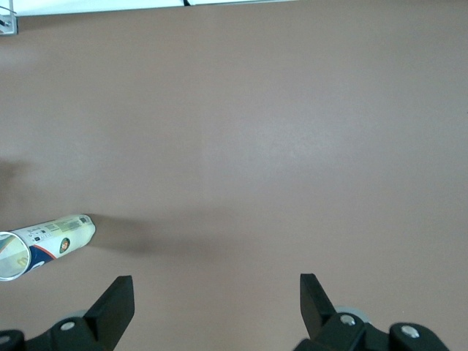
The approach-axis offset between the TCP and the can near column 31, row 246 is 10.6 inches.
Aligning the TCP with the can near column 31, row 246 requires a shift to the left.
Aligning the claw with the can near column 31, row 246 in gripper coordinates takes 12.0 inches left and 3.2 inches down.
